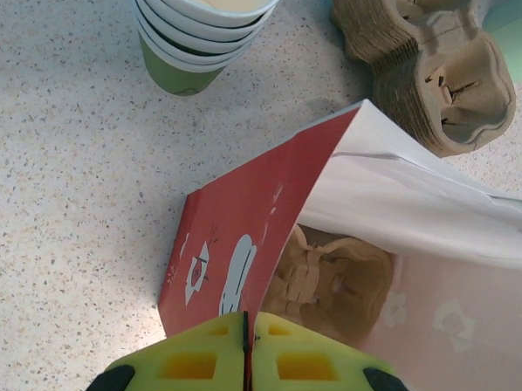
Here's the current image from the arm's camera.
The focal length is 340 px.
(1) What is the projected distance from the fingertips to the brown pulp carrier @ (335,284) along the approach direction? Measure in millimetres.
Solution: 182
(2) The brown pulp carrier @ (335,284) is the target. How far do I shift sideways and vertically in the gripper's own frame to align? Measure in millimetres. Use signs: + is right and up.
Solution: [81, -137]
